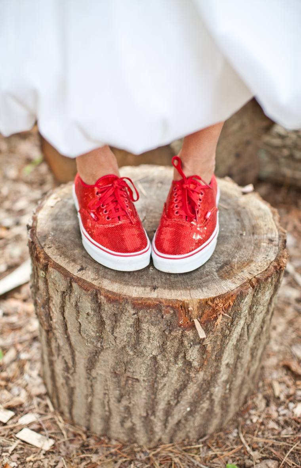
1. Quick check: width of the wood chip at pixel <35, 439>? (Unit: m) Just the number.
0.021
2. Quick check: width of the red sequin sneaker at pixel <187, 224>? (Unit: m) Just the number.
0.092
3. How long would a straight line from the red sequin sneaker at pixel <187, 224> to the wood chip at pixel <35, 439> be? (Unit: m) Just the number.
0.448
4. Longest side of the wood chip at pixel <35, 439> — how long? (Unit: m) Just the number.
0.062
